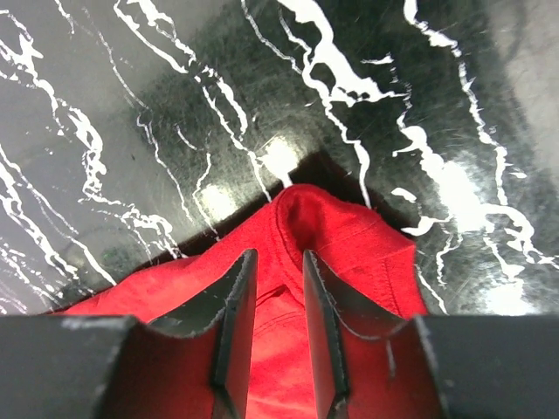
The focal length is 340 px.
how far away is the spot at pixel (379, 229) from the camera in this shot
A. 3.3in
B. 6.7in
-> B. 6.7in
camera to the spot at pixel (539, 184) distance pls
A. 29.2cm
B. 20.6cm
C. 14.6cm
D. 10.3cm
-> C. 14.6cm
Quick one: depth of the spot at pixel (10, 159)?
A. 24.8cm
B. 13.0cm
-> A. 24.8cm
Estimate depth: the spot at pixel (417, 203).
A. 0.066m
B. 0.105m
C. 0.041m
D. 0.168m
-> D. 0.168m
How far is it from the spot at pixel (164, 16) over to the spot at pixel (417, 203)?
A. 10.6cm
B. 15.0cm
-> B. 15.0cm
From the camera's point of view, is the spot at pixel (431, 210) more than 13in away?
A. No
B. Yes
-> A. No
